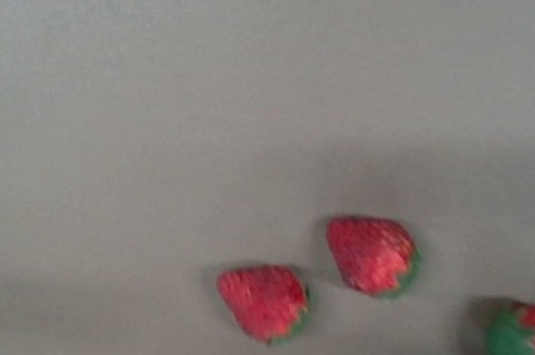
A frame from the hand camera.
Find the distance between the red strawberry @ (376, 257) and the camera. I need it in centimetres. Roughly is fine.
Answer:
approx. 27 centimetres
I'm curious how wide the red strawberry @ (376, 257) is. I need it in centimetres. Roughly is fine.
Answer:
approx. 3 centimetres
